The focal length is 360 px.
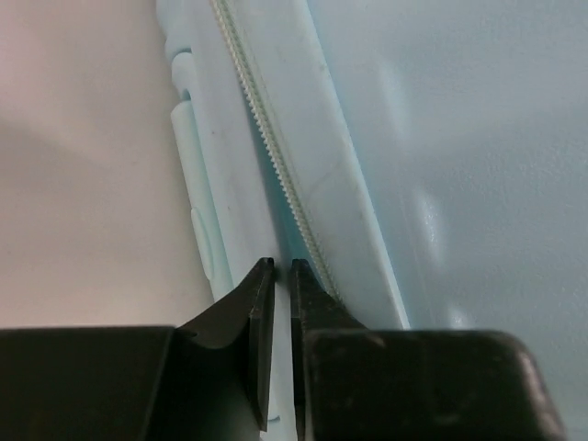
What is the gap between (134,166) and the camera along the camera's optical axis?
0.199 m

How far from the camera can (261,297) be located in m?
0.100

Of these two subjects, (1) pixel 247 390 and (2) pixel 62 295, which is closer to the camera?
(1) pixel 247 390

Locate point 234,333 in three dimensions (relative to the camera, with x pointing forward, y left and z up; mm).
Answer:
(74, 13, -22)

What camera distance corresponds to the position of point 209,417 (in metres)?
0.051

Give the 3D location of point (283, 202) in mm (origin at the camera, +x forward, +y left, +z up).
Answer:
(142, 5, 9)

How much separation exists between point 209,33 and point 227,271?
11.5cm

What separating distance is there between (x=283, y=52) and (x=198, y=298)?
157mm

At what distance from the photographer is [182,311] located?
0.207 m

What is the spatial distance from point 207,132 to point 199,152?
1.00 inches

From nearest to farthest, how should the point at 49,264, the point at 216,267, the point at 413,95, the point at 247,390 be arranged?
the point at 247,390 → the point at 413,95 → the point at 49,264 → the point at 216,267

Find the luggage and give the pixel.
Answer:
(441, 138)

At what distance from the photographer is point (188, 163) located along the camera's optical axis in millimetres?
203

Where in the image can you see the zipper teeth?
[266, 138]

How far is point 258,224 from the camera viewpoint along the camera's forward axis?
5.89 inches

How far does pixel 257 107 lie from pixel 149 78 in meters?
0.140

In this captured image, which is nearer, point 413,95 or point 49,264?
point 413,95

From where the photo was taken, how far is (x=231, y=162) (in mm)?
155

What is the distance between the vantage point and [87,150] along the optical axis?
0.595 feet
